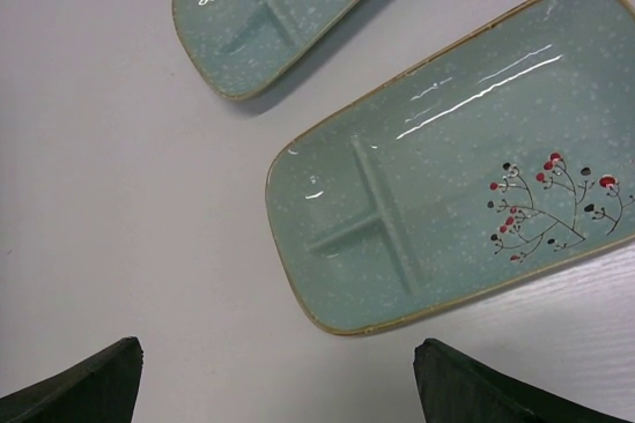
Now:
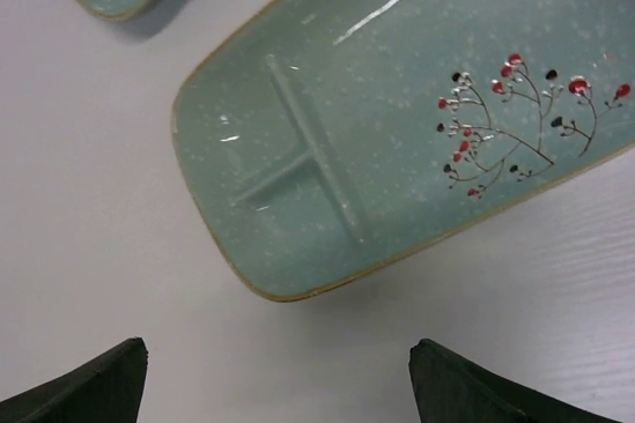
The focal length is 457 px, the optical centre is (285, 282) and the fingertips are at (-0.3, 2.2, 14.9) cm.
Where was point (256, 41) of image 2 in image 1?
[346, 123]
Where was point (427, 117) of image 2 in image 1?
[480, 195]
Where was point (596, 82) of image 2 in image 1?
[622, 180]
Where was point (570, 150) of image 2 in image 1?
[600, 230]
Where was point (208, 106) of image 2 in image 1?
[298, 170]
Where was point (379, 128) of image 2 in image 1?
[439, 201]
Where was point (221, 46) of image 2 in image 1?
[317, 125]
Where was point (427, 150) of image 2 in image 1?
[478, 221]
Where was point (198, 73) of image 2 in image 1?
[295, 143]
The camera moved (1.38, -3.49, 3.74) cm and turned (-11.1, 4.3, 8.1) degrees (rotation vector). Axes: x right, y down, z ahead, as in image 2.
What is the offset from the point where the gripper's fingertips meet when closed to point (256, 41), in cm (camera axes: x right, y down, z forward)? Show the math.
In image 1: (346, 123)
Lens distortion: small, but the shift is too small to rely on once the turn is undone
Depth by eye ≈ 22.3 cm
Right of the camera ≈ -1.5 cm
Down from the camera ≈ -11.9 cm
Offset = (right, down, depth) − fingertips = (-1.5, -11.9, 22.3) − (-0.3, 2.2, 14.9) = (-1.2, -14.1, 7.4) cm
Is that point where the fingertips would close? no
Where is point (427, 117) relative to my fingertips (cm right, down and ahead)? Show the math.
In image 1: (480, 195)
Lens distortion: small
Corrected for the turn = (480, 195) rotated by (11.1, -4.3, -8.1) degrees = (431, 77)
Parallax in y = 77 − 117 = -40 px
Pixels from centre = 77 − 282 = -205 px
Depth = (focal length × move down − pixels from centre × move ahead) ÷ parallax = (457 × (-3.49) − (-205) × 3.74) ÷ (-40) = (-1594.93 − (-766.7)) ÷ (-40) = -828.23 ÷ (-40) = 20.7 cm
Right of the camera = (x − centre x) × depth ÷ focal length = (427 − 285) × 20.7 ÷ 457 = 6.4 cm
Down from the camera = (y − centre y) × depth ÷ focal length = (117 − 282) × 20.7 ÷ 457 = -7.5 cm
Offset = (right, down, depth) − fingertips = (6.4, -7.5, 20.7) − (-0.3, 2.2, 14.9) = (6.7, -9.7, 5.8) cm
Is that point where the fingertips would close? no
